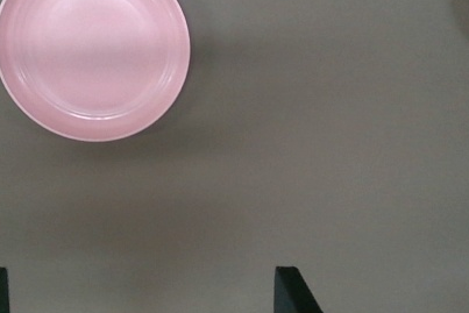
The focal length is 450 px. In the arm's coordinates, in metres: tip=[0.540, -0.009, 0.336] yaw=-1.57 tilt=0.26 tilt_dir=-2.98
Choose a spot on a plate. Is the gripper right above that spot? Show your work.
Plate: at (93, 45)
Spot straight below the gripper: (147, 58)
Gap right in the image ~ -0.057 m
Gap up in the image ~ 0.014 m
Image right, in the arm's axes = (cos(yaw), sin(yaw)) = (cos(-1.57), sin(-1.57)) = (0.001, -1.000)
Image up, in the arm's axes = (-sin(yaw), cos(yaw)) = (1.000, 0.001)
Move = gap right * image right + gap up * image up = -0.057 * (0.001, -1.000) + 0.014 * (1.000, 0.001) = (0.014, 0.057) m
Target = tip + move = (0.540, -0.009) + (0.014, 0.057) = (0.554, 0.048) m
Distance to move = sqrt(0.014**2 + 0.057**2) = 0.059 m
Lined up (within 0.02 m)? 0.059 >= 0.02, so no
